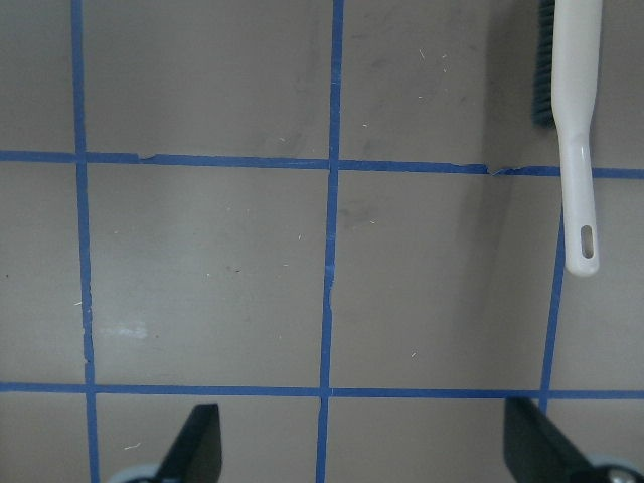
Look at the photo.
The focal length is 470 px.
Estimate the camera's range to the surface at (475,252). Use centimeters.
approximately 47.4 centimeters
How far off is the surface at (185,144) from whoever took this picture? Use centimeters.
approximately 44.8 centimeters
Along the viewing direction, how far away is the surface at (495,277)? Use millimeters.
approximately 479 millimeters
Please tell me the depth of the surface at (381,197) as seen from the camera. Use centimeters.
approximately 46.2 centimeters
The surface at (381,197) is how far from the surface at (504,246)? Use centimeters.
approximately 13.5 centimeters
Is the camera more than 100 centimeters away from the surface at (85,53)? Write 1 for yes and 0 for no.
0
